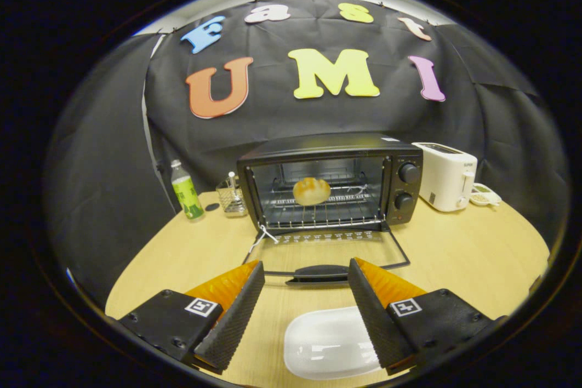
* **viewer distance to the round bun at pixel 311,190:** 35 cm
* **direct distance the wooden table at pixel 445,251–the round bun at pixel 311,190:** 32 cm
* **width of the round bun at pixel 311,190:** 8 cm
